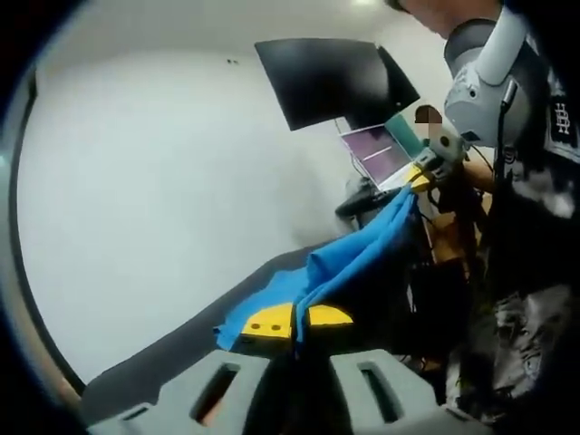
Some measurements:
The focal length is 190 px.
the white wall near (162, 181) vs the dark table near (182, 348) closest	the dark table
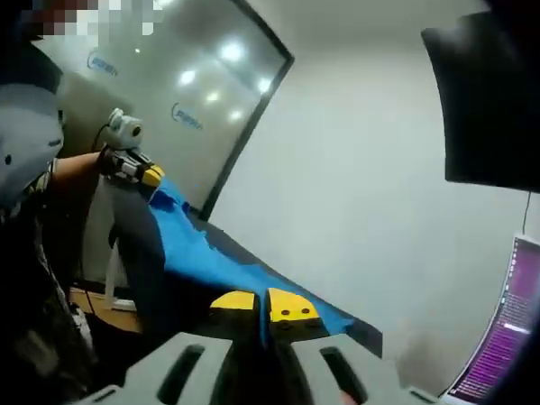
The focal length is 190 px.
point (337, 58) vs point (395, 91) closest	point (395, 91)
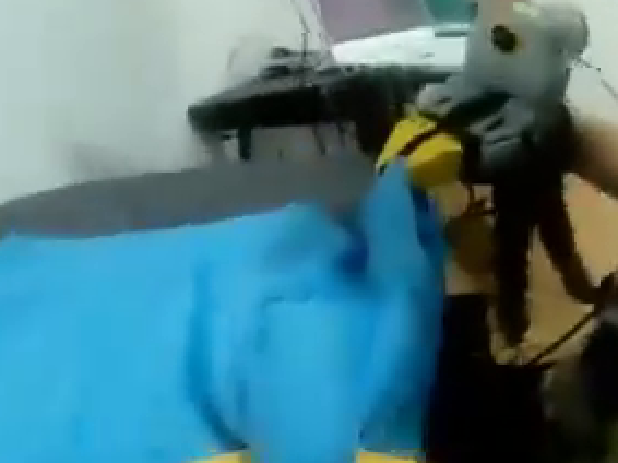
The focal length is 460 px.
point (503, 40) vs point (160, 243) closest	point (503, 40)
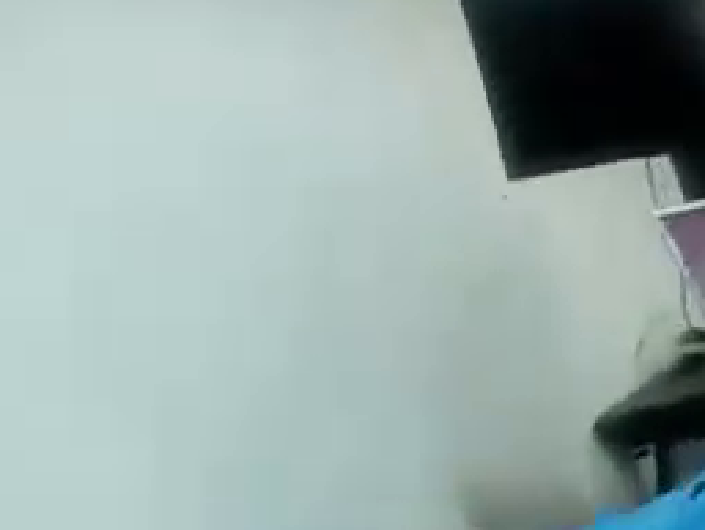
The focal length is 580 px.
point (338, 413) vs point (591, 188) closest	point (338, 413)
